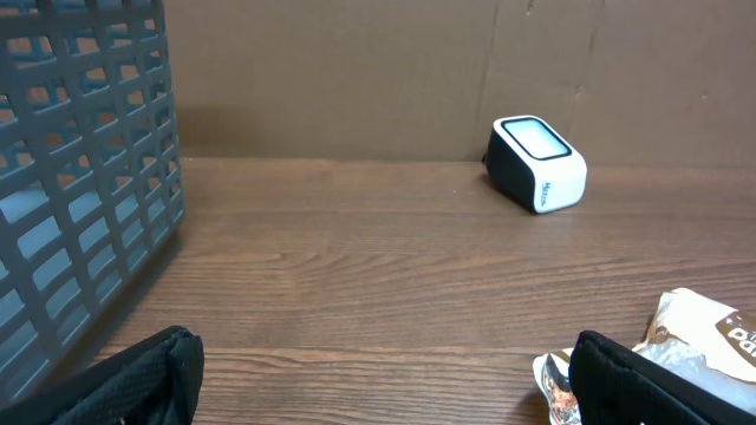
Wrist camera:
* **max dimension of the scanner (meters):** 0.145
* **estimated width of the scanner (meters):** 0.100
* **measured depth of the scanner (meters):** 0.464
